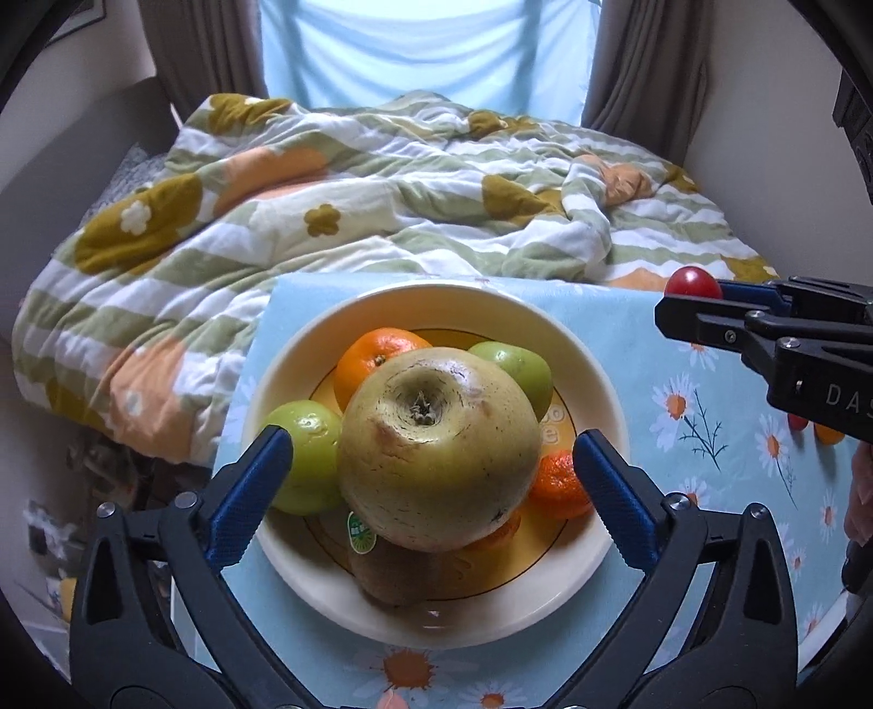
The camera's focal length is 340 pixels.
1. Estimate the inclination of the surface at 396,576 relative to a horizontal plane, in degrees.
29
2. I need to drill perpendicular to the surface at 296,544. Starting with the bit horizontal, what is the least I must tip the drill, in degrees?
27
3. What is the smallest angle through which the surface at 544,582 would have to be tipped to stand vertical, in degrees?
27
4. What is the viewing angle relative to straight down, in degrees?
32
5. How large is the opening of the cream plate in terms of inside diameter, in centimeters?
18.5
